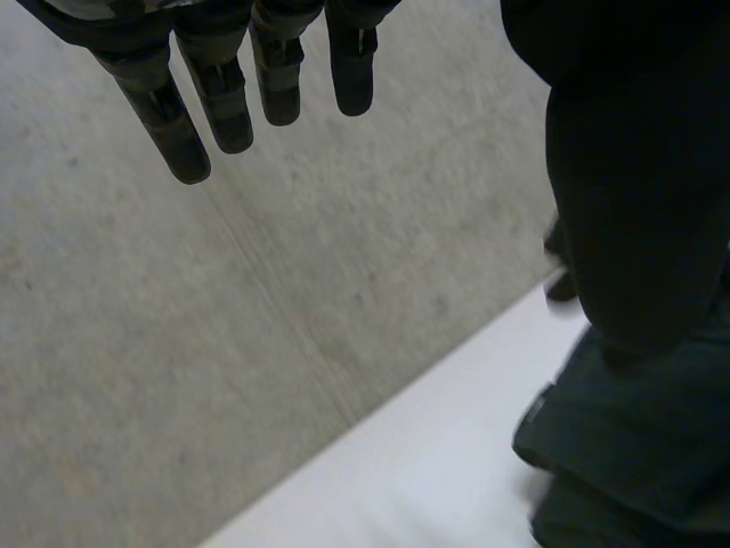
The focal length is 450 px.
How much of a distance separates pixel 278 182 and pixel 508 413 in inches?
16.94

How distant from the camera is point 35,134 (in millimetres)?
541

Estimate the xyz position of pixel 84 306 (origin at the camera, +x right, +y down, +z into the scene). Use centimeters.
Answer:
(-34.0, 3.5, 53.8)

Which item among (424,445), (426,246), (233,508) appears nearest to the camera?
(424,445)

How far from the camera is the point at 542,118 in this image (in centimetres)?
83.1

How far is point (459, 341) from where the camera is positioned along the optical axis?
71.1 centimetres

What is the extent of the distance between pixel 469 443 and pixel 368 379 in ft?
0.83

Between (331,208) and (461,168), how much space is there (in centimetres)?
24.4

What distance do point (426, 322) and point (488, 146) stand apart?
1.091 feet

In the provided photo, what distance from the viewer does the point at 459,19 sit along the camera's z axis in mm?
793

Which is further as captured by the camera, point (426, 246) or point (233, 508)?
point (426, 246)

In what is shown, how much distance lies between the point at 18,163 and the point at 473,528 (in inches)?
24.49

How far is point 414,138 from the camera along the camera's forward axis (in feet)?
2.39

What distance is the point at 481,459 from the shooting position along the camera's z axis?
38.3cm

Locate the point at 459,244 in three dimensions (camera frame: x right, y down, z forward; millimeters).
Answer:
(152, -54, 734)

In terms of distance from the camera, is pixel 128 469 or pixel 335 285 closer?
pixel 128 469

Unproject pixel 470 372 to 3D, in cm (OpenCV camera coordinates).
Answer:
(13.4, 12.2, 57.6)

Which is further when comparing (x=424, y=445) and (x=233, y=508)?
(x=233, y=508)

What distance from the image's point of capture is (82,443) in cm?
52.0

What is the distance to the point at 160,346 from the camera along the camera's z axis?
0.56 meters

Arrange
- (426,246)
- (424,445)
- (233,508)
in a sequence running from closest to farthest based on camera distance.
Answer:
(424,445) → (233,508) → (426,246)

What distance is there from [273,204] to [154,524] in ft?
1.42

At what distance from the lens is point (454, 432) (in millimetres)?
454
